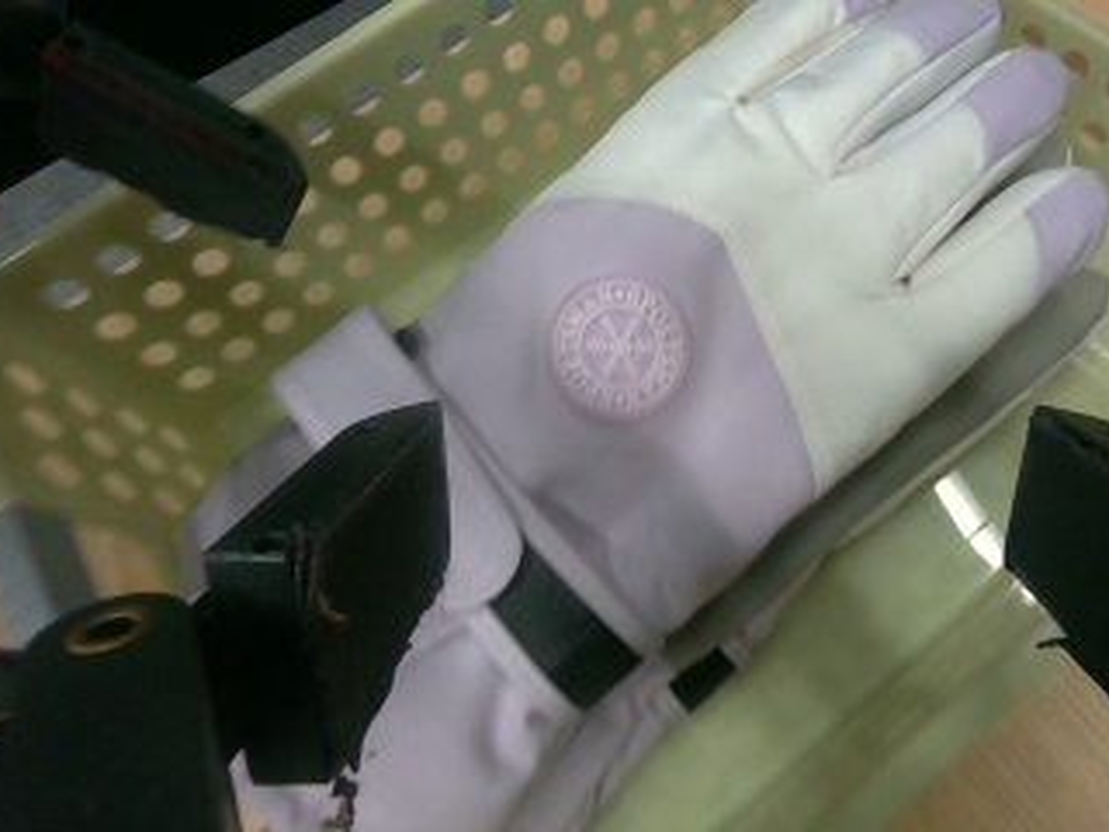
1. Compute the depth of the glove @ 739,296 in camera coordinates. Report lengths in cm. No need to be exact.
The camera is 16 cm from the glove @ 739,296.
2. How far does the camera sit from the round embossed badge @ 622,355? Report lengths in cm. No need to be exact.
16 cm or so.
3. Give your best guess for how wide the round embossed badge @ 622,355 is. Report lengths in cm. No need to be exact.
Best guess: 3 cm.
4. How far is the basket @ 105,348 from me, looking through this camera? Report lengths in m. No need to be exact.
Depth: 0.20 m.
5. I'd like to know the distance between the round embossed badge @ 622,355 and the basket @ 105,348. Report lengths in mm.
Roughly 151 mm.
